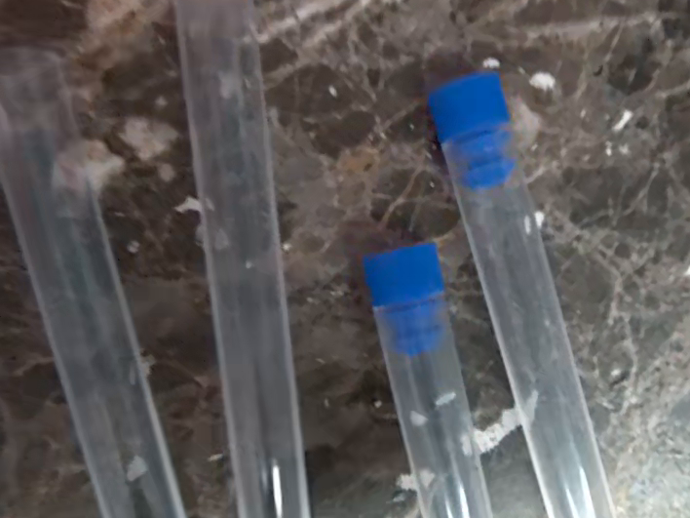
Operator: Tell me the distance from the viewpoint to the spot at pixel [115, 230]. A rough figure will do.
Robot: 6 inches
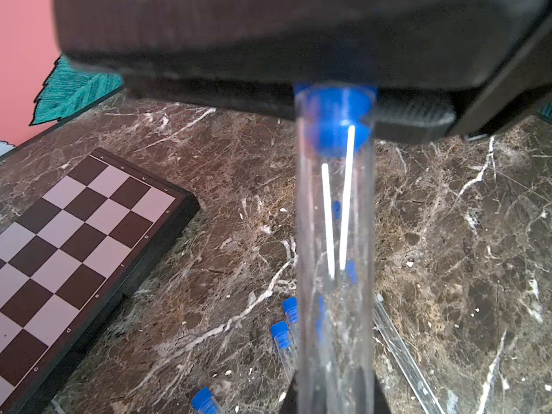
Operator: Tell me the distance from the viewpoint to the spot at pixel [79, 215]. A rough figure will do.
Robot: 14 inches
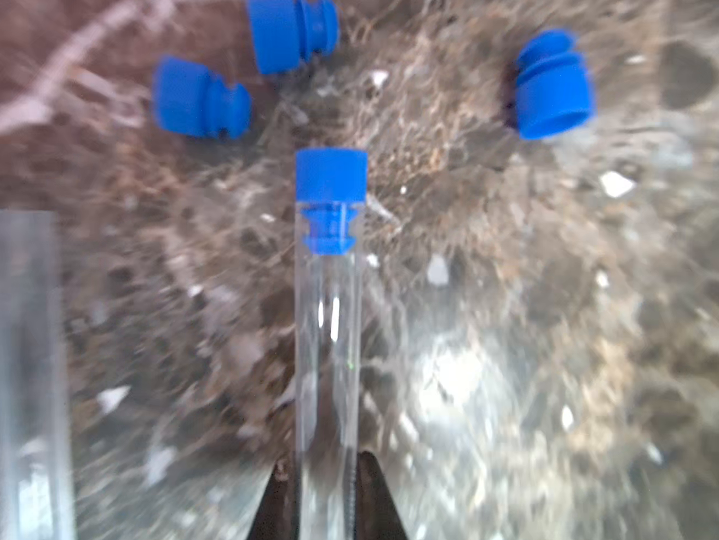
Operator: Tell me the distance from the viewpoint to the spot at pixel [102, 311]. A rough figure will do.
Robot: 4 inches
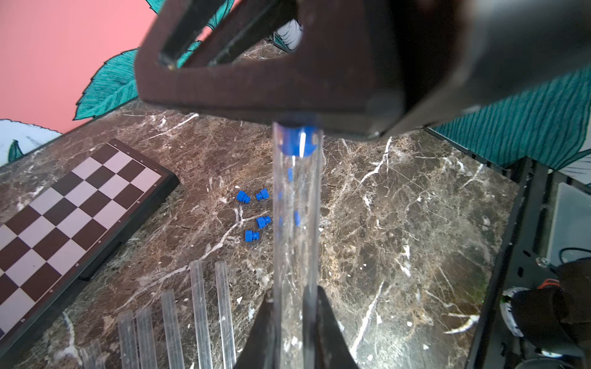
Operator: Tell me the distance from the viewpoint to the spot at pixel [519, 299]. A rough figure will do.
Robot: 11 inches
